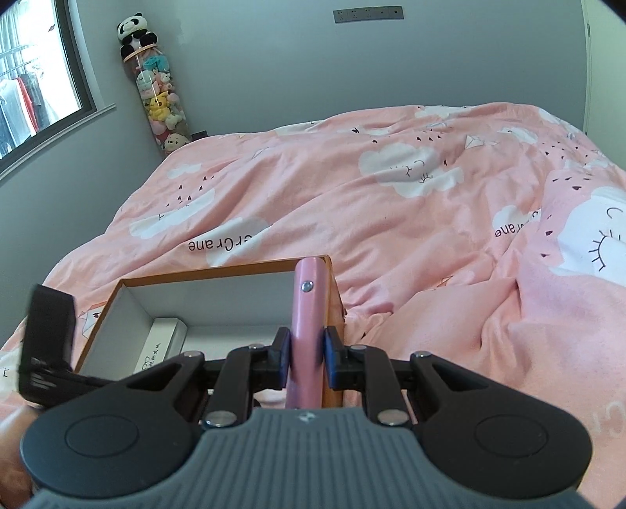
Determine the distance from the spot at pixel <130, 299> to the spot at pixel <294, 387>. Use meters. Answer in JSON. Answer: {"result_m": 0.34}
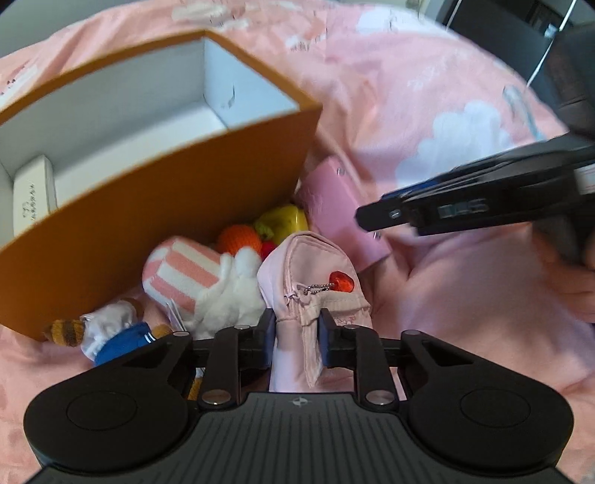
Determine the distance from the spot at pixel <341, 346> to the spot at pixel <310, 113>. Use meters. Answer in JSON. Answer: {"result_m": 0.16}
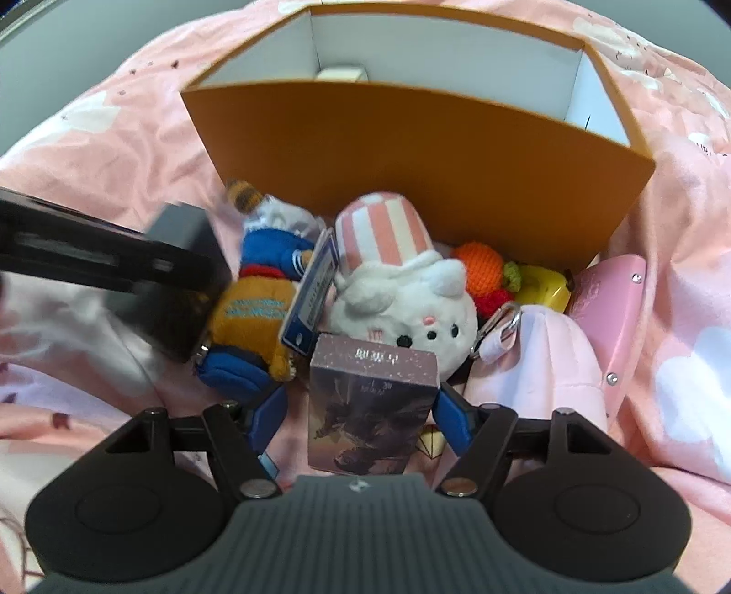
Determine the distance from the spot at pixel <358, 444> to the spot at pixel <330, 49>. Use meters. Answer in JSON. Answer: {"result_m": 0.38}
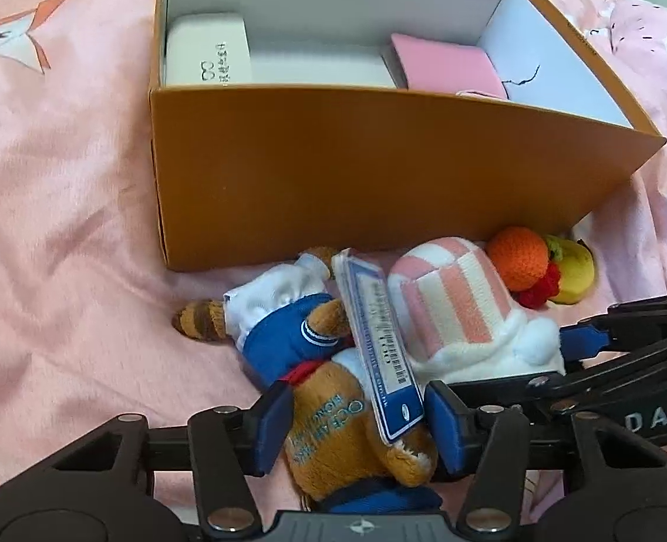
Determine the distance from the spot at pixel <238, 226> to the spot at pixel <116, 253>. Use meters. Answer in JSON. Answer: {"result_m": 0.06}
